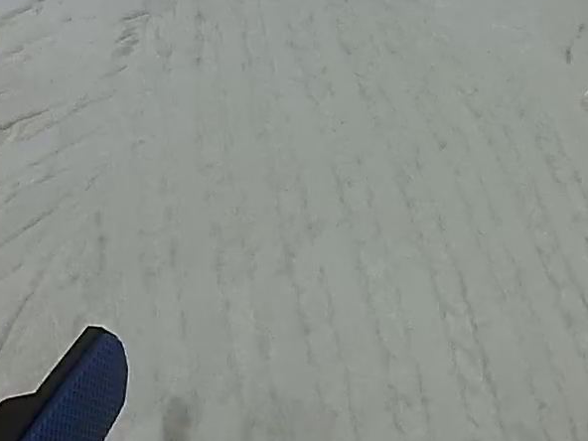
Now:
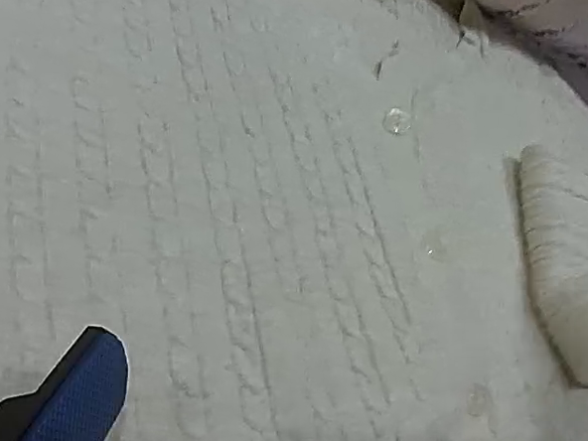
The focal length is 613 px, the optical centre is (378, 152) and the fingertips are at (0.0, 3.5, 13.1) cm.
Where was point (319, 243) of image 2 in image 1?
[532, 235]
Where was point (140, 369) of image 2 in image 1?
[356, 386]
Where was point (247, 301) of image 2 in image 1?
[463, 305]
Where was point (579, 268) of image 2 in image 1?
out of view
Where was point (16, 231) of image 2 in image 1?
[224, 279]
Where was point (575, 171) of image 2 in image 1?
out of view
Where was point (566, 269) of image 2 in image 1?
out of view
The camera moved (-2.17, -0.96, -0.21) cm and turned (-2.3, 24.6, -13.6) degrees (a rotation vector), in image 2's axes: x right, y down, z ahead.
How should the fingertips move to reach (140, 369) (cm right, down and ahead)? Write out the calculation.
In image 1: (356, 386)
Lens distortion: too large to triangulate
Depth: about 13.5 cm
Right of the camera: about -5.8 cm
Down from the camera: about 5.3 cm
Offset = (right, down, depth) - fingertips = (-5.8, 5.3, 13.5) - (0.0, 3.5, 13.1) = (-5.8, 1.8, 0.4) cm
Would closing now pinch that exact spot? no
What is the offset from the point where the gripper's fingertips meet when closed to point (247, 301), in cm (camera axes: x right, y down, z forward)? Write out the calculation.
In image 1: (463, 305)
Lens distortion: small
Without the rotation = (463, 305) rotated by (2.3, -24.6, 13.6) degrees = (159, 269)
Shift in x = 159 - 247 = -88 px
Pixels from centre = 159 - 378 = -219 px
Depth = (focal length * move right - pixels from centre * move ahead) / shift = (613 * (-2.17) - (-219) * (-0.21)) / (-88) = (-1330.21 - 45.99) / (-88) = -1376.2 / (-88) = 15.6 cm
Right of the camera: about -3.5 cm
Down from the camera: about 4.0 cm
Offset = (right, down, depth) - fingertips = (-3.5, 4.0, 15.6) - (0.0, 3.5, 13.1) = (-3.5, 0.5, 2.5) cm
Would closing now pinch that exact spot? no
